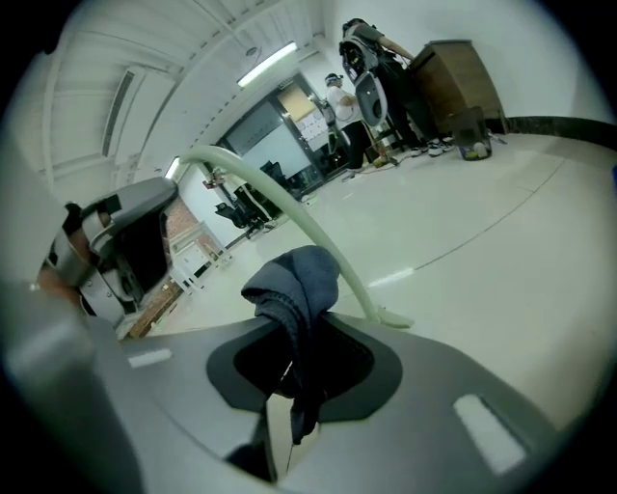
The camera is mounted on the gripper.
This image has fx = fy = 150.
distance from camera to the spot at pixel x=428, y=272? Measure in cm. I'd say 27.0 centimeters.
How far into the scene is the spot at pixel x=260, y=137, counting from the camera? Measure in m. It's 2.957 meters away.
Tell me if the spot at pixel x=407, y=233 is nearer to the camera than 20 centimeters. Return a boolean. false
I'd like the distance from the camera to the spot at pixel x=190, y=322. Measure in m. Estimated at 0.834 meters.
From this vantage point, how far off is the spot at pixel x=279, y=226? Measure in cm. The camera is 192.1 centimeters from the spot at pixel x=279, y=226.
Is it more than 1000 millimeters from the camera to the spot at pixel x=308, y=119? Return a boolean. true
